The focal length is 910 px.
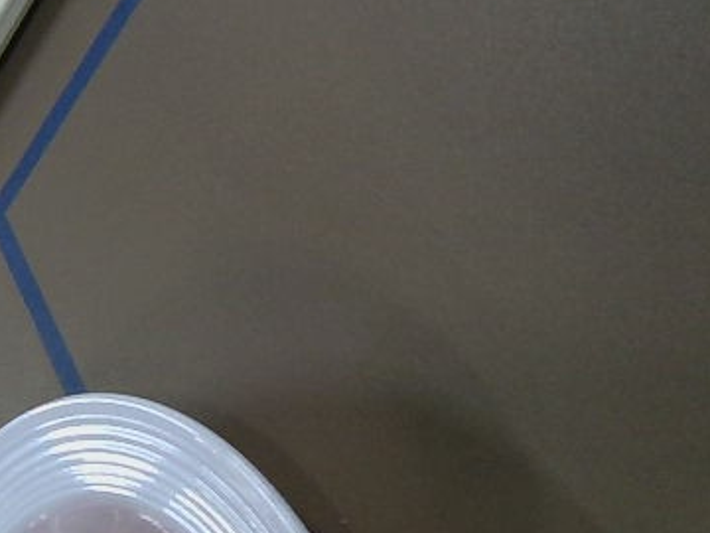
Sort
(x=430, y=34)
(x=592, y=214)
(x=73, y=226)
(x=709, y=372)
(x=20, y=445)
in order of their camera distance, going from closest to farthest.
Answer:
(x=709, y=372) < (x=592, y=214) < (x=430, y=34) < (x=20, y=445) < (x=73, y=226)

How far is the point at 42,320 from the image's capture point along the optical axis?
336 millimetres

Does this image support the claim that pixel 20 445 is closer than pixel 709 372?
No

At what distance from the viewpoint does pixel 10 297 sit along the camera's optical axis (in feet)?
1.149

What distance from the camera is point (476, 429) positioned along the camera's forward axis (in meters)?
0.224

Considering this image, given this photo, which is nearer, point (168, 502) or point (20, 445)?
point (168, 502)

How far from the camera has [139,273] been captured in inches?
12.08

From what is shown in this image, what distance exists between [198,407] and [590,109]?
144 mm

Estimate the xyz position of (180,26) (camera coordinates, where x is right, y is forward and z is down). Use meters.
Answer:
(-0.060, 0.313, -0.081)

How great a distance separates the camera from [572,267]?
217mm

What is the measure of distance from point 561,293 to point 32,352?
0.689 feet

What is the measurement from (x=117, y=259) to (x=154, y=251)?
0.78 inches

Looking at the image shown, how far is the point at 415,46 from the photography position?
0.254m

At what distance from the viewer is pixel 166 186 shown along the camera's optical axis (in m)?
0.305

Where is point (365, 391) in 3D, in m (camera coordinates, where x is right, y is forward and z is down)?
(0.003, 0.245, 0.034)

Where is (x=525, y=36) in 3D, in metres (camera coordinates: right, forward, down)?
(0.042, 0.235, -0.056)

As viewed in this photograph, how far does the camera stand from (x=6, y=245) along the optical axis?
14.06 inches

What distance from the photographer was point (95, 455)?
10.00 inches

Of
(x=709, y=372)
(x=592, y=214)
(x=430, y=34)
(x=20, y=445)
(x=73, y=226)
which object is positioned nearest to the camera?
(x=709, y=372)

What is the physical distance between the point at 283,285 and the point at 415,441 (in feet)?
0.211

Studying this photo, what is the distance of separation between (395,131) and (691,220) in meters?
0.083

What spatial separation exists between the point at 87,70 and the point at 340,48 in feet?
0.393

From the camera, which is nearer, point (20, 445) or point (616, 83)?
point (616, 83)
